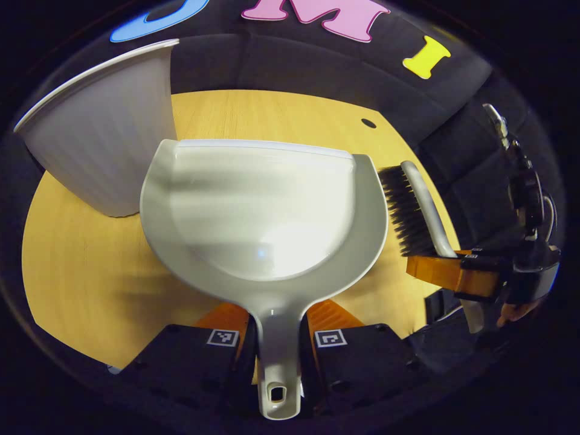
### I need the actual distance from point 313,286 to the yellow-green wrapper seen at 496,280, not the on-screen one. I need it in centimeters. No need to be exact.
I don't see a yellow-green wrapper.

